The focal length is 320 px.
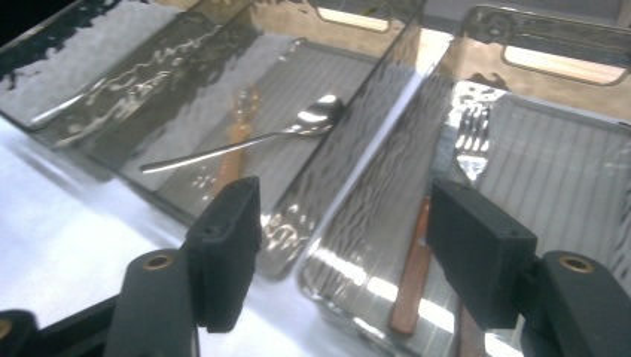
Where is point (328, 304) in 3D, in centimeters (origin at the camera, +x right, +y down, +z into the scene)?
(0.6, 5.7, 14.6)

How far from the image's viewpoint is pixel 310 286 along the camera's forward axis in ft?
0.509

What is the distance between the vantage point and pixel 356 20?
335mm

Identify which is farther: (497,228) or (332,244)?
(332,244)

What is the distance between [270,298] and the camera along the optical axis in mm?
228

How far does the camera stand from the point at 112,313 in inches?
2.40

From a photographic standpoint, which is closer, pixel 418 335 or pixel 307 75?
pixel 418 335

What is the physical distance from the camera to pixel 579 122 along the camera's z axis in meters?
0.272

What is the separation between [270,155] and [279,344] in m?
0.156

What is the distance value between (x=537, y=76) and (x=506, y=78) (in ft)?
0.078

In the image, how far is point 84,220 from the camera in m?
0.287

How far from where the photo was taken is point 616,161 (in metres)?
0.249

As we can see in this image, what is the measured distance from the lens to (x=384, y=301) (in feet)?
0.704

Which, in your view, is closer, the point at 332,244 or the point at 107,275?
the point at 332,244

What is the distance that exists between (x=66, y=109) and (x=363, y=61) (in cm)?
27.8

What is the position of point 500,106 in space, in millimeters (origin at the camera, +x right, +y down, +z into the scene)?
(168, -66, 292)

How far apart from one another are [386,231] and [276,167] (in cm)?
11.1
